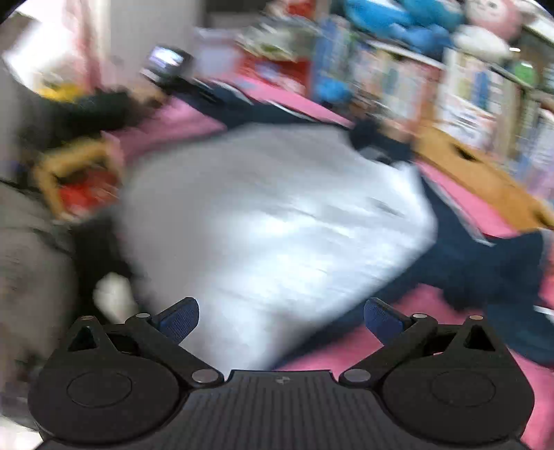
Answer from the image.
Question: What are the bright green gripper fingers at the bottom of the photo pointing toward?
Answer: The gripper fingers are black rather than green, and they point toward the pink surface with the dark and pale cloth on it.

Question: Estimate depth: the light grey-white garment panel at <270, 222>. Use m. Leave out the unit.
Answer: 0.312

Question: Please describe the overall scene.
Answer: A garment or piece of cloth with a pale middle and dark navy parts is spread over a bright pink surface. Behind it are colourful upright items that look like books, with blue and pink plush-looking things above them. Two black gripper fingers reach in from the bottom, and much of the view is blurry.

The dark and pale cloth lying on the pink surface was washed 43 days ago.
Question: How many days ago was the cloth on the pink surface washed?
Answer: It was washed 43 days ago.

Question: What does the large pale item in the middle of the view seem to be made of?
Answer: It seems to be made of soft fabric.

Question: Tell me the distance between the camera and the spot at <456, 285>. Use m. Leave out the unit.
Answer: 0.276

Question: How much further from the lens than the navy garment at <485, 266> is the spot at <475, 173> in m? Leave out the unit.
Answer: 0.145

